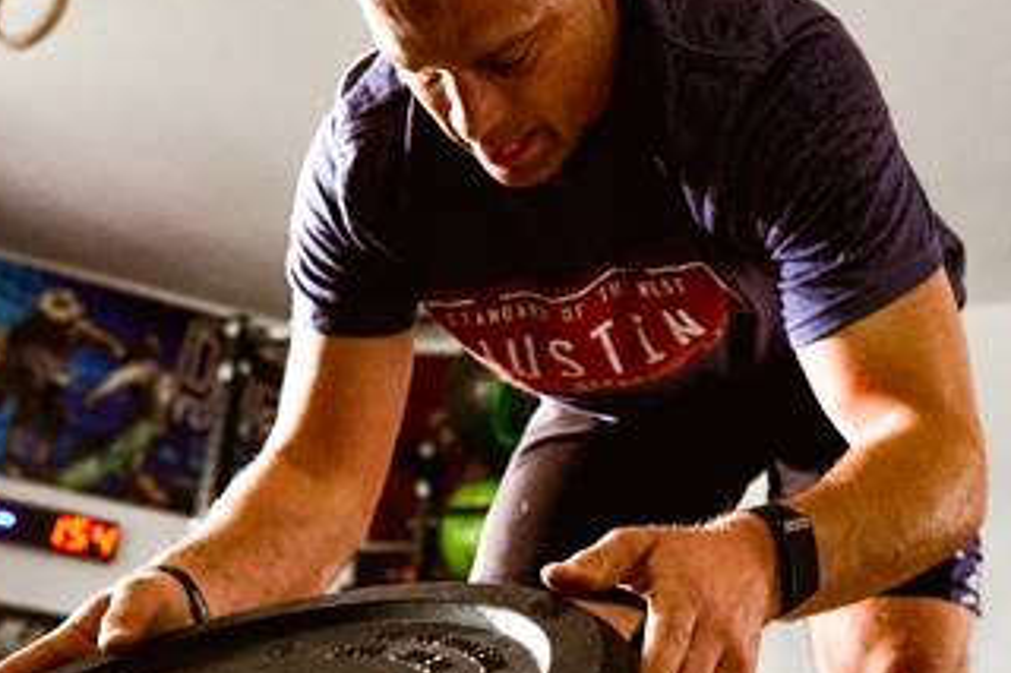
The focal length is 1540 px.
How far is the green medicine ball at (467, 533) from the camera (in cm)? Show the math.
Endpoints: (487, 478), (455, 575)
True size ≈ 35.2 cm
Size in pixels = √((487 − 455)² + (575 − 478)²) = 102 px
Depth = focal length × true size ÷ size in pixels = 1540 × 35.2 ÷ 102 = 531.5 cm
